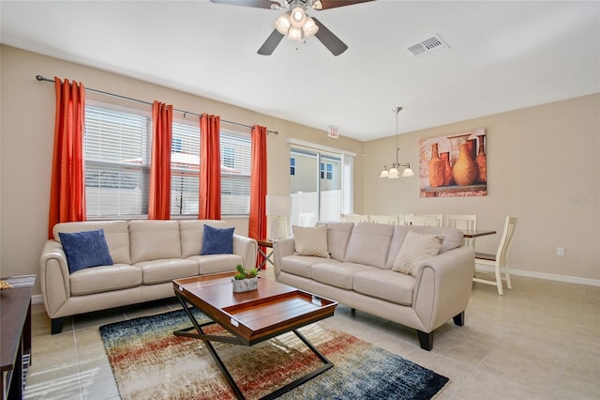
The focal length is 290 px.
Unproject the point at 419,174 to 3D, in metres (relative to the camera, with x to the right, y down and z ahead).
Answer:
(2.48, -0.53, 5.98)

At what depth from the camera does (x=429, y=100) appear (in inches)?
172

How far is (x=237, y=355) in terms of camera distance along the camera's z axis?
208 centimetres

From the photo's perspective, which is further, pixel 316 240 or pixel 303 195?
pixel 303 195

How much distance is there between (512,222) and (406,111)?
2.34 metres

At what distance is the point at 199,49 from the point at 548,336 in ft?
14.0

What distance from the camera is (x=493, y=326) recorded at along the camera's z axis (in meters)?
2.68

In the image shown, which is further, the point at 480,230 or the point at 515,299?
the point at 480,230

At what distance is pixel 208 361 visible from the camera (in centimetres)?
200

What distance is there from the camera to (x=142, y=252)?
10.8ft

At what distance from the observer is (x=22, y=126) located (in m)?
3.10

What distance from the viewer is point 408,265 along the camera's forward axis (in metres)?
2.66

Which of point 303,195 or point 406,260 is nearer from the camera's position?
point 406,260

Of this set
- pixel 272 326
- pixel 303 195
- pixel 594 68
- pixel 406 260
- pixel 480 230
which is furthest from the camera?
pixel 303 195

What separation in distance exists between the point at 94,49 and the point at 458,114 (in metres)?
5.32

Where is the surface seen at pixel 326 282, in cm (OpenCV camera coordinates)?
(28, 85, 298)

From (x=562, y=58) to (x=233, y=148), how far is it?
4.39m

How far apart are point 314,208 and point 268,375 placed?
14.9 ft

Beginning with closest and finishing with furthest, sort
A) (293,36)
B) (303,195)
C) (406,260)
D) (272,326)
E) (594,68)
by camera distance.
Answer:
1. (272,326)
2. (293,36)
3. (406,260)
4. (594,68)
5. (303,195)

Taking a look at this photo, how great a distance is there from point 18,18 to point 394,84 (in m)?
4.00

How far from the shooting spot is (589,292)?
3.75 metres

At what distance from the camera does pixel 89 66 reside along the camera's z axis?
11.4ft

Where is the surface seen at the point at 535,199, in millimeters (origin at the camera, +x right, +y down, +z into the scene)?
(3748, -7, 4586)
